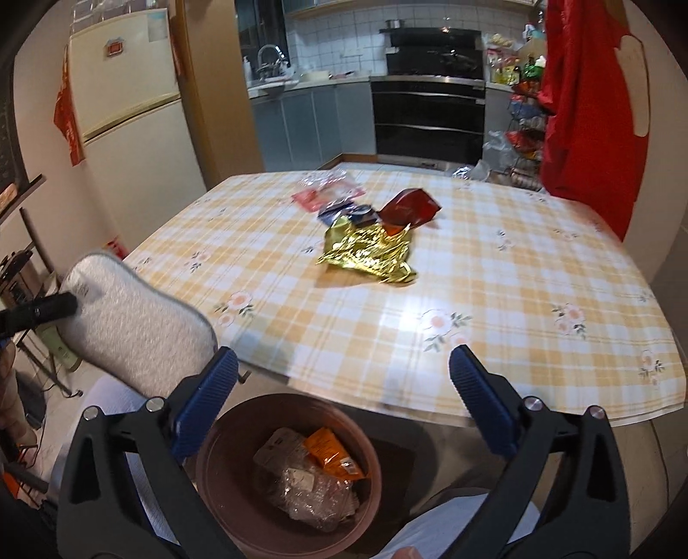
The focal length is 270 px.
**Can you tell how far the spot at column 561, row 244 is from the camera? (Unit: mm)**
Roughly 376 mm

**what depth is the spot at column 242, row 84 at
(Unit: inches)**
Roughly 38.4 in

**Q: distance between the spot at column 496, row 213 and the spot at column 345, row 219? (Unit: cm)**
Roughly 31.6 cm

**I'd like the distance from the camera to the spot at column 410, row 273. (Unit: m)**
Roughly 0.350 m

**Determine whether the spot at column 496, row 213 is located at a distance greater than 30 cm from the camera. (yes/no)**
Yes

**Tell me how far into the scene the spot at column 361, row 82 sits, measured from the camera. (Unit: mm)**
Roughly 1712 mm

